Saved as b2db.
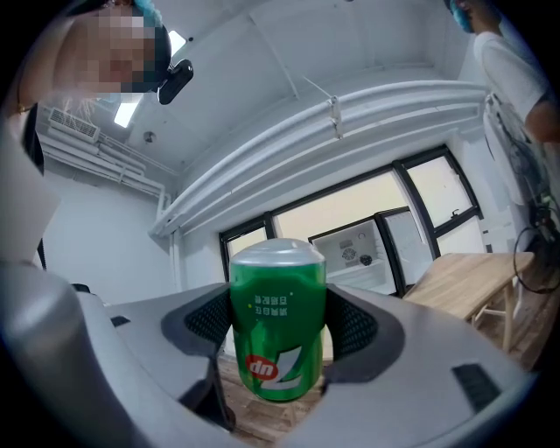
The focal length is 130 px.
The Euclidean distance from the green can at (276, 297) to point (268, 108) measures 7.5 ft.
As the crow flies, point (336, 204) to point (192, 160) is 8.7 ft.
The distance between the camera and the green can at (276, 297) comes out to 0.2 ft.
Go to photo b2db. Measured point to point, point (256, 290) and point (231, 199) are 5.5 ft apart.
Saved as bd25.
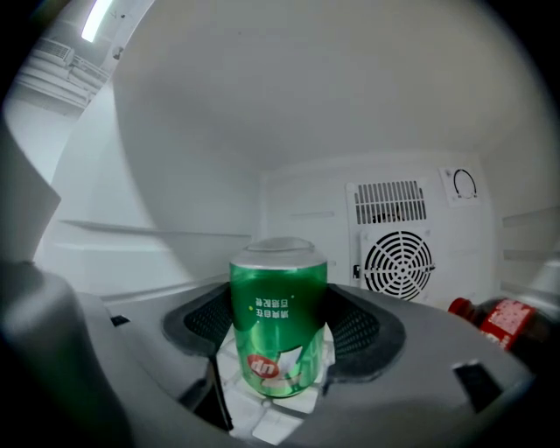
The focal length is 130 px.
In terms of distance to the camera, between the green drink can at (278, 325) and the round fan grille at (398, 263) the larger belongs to the round fan grille.
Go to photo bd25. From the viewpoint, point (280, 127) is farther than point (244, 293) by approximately 0.1 ft.
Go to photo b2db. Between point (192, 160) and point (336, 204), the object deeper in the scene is point (192, 160).
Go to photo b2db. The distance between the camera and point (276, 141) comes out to 3.1 ft.
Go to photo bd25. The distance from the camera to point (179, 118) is 0.2 ft.
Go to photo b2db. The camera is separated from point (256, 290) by 0.2 ft.
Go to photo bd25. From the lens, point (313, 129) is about 0.3 ft away.
